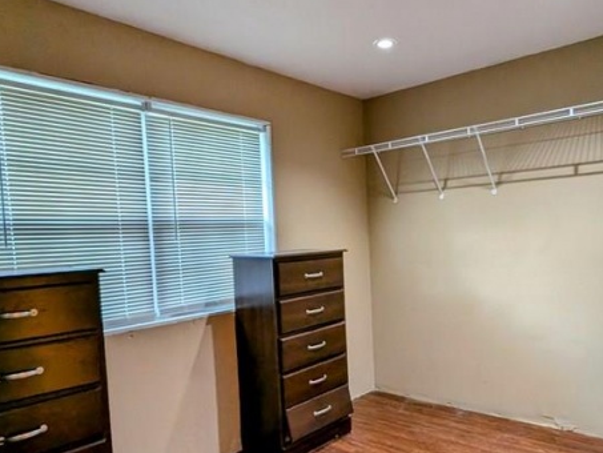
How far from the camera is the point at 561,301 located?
9.26 ft

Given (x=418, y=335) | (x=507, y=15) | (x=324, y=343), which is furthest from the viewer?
(x=418, y=335)

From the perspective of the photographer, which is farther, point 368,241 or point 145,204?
point 368,241

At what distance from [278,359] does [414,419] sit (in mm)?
1241

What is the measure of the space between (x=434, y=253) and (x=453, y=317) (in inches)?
19.6

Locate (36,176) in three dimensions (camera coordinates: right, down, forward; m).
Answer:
(-1.16, -0.21, 2.30)

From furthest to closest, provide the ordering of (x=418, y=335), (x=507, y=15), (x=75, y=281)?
(x=418, y=335) → (x=507, y=15) → (x=75, y=281)

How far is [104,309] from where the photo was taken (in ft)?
7.99

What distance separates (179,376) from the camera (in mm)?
2645

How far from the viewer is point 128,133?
2.61 m

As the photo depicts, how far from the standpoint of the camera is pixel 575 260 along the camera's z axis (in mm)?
2762

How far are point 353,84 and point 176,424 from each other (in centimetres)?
255

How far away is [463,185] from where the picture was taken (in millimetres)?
3324

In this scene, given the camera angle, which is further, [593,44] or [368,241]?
[368,241]

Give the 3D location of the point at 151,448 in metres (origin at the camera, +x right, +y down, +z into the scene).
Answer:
(-0.78, 1.18, 2.52)

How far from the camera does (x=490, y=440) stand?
108 inches

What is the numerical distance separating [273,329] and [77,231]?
1089 millimetres

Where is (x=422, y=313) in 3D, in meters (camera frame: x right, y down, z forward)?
(0.96, 0.69, 3.56)

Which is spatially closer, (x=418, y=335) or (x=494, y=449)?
(x=494, y=449)

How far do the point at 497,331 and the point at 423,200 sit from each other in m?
1.11

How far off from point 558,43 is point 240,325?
2540 mm

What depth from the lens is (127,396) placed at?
2.44m

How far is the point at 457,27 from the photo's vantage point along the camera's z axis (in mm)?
2574
